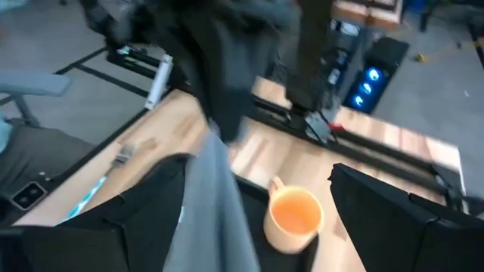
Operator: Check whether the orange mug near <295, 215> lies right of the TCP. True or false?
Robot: True.
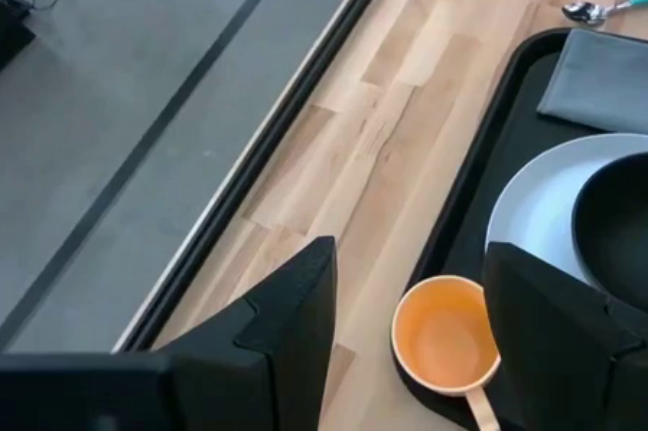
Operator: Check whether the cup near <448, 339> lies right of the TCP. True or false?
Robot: True.
